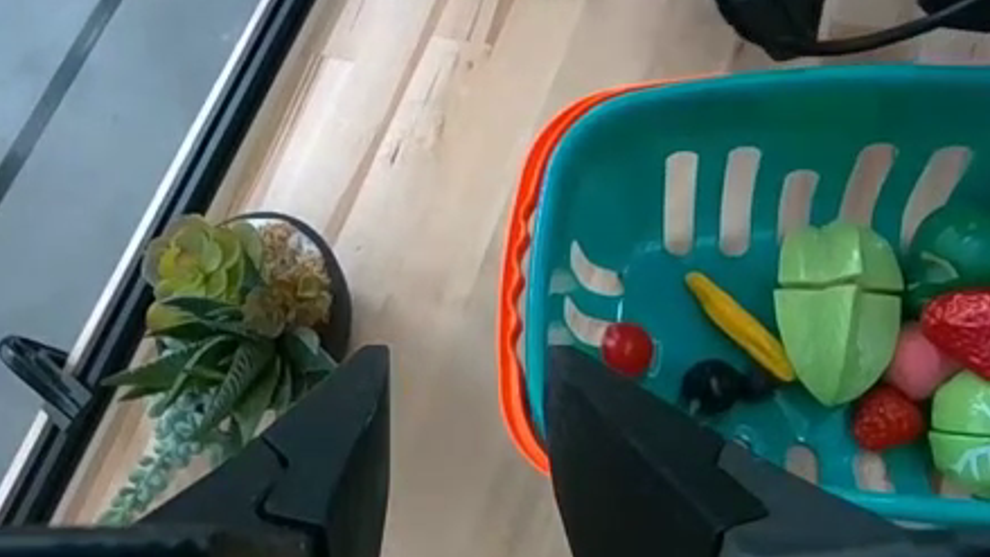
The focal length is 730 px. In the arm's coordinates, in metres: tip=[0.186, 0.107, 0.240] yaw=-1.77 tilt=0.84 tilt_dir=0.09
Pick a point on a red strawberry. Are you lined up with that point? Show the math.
Red strawberry: pixel (973, 319)
Spot straight below the gripper: (607, 530)
Gap right in the image ≈ 0.145 m
Gap up in the image ≈ 0.065 m
Image right, in the arm's axes = (cos(yaw), sin(yaw)) = (cos(-1.77), sin(-1.77)) = (-0.198, -0.980)
Image up, in the arm's axes = (-sin(yaw), cos(yaw)) = (0.980, -0.198)
Move = gap right * image right + gap up * image up = 0.145 * (-0.198, -0.980) + 0.065 * (0.980, -0.198) = (0.035, -0.155) m
New position = tip + move = (0.186, 0.107) + (0.035, -0.155) = (0.221, -0.048) m
Length of the move = sqrt(0.035^2 + (-0.155)^2) = 0.159 m
Lined up (within 0.02 m)? 0.159 >= 0.02, so no
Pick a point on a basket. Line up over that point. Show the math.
Basket: pixel (682, 170)
Spot straight below the gripper: (607, 530)
Gap right in the image ≈ 0.054 m
Gap up in the image ≈ 0.151 m
Image right, in the arm's axes = (cos(yaw), sin(yaw)) = (cos(-1.77), sin(-1.77)) = (-0.198, -0.980)
Image up, in the arm's axes = (-sin(yaw), cos(yaw)) = (0.980, -0.198)
Move = gap right * image right + gap up * image up = 0.054 * (-0.198, -0.980) + 0.151 * (0.980, -0.198) = (0.137, -0.083) m
New position = tip + move = (0.186, 0.107) + (0.137, -0.083) = (0.323, 0.024) m
Length of the move = sqrt(0.137^2 + (-0.083)^2) = 0.160 m
Lined up to begin with (within 0.02 m)? 0.160 >= 0.02, so no
